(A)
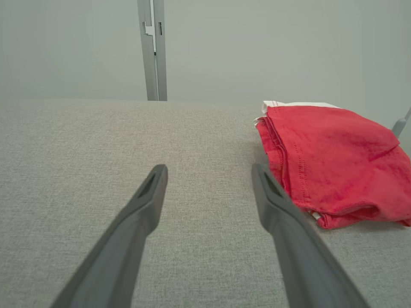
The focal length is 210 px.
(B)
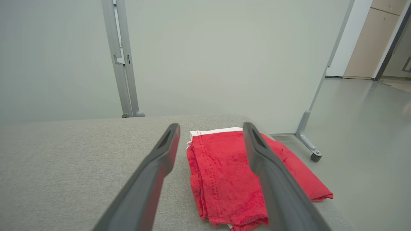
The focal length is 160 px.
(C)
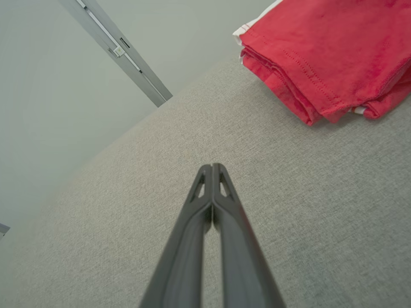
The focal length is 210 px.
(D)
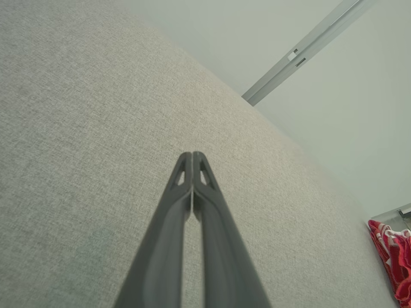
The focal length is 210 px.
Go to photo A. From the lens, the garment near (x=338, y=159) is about 23.8 centimeters away.
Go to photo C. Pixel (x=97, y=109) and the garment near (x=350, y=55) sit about 73.0 centimeters from each other.
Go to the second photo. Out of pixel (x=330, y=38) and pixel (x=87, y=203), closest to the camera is pixel (x=87, y=203).
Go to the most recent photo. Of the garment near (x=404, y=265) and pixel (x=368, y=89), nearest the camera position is the garment near (x=404, y=265).
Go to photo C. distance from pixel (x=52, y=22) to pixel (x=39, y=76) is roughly 16.3 centimeters
